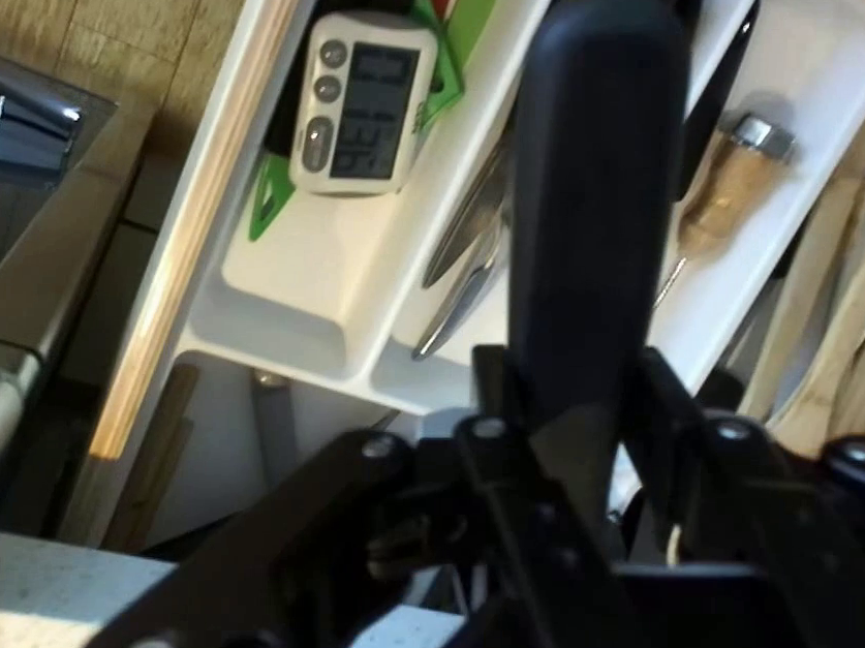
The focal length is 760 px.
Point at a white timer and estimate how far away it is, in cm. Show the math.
Location: (371, 58)
Edge pixels: (349, 195), (378, 12)
Span in the image = √((378 − 349)² + (195 − 12)²) = 185 px
Actual span ≈ 8.4 cm
Distance = focal length × actual span ÷ span in the image = 760 × 8.4 ÷ 185 = 34.5 cm
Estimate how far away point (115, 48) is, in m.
0.948
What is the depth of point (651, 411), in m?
0.146
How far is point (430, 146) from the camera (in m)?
0.380
